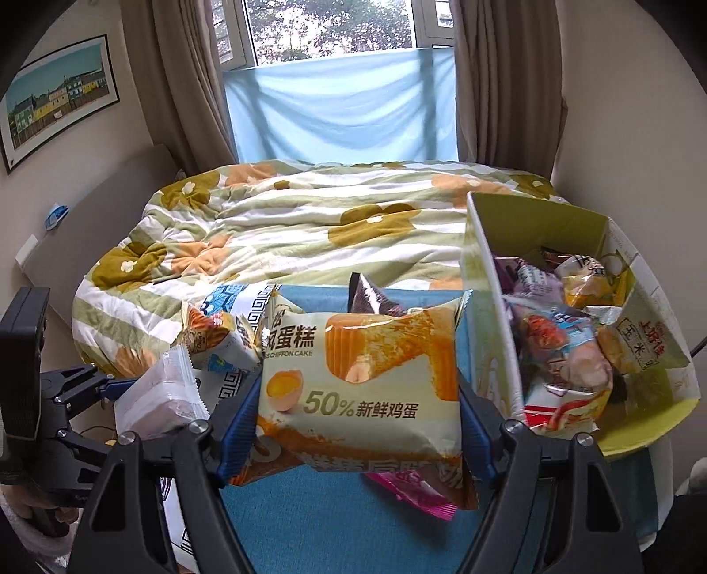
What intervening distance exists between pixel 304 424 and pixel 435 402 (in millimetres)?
44

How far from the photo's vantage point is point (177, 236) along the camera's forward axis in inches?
32.39

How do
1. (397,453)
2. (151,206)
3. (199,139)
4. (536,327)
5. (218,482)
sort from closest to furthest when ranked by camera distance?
(218,482)
(397,453)
(536,327)
(151,206)
(199,139)

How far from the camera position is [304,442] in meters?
0.081

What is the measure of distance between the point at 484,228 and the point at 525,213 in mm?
64

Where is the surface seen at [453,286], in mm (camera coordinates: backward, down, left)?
(-546, -29, -211)

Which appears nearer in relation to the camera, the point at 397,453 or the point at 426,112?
the point at 397,453

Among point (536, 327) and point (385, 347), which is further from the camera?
point (536, 327)

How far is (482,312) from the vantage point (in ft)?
0.722

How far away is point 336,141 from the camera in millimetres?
1222

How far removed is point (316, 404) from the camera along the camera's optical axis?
8.5 cm

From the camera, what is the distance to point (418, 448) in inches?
3.01

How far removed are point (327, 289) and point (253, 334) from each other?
4.99 inches

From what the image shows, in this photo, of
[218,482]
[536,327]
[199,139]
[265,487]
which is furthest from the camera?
[199,139]

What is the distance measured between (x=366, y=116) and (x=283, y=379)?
1384mm

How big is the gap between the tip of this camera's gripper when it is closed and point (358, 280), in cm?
16.6

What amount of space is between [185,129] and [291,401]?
1475 millimetres

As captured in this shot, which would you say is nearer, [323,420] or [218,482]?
[218,482]

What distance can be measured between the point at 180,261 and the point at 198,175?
1.599 ft

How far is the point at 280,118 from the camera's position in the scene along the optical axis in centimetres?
113.4

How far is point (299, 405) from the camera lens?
3.37 inches

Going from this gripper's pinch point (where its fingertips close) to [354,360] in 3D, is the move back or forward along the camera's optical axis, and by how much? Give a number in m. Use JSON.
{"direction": "back", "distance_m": 0.038}

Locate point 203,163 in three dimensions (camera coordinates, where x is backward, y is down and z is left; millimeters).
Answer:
(-1128, -711, 779)

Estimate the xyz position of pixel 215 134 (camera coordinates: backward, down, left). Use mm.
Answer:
(-1016, -808, 667)

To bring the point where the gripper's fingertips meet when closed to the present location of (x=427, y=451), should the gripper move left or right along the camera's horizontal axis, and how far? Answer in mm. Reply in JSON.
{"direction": "right", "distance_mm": 23}

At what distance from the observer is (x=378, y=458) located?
7.9 centimetres

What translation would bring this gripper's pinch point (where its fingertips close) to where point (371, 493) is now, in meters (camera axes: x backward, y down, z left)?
(-0.064, 0.132, -0.015)
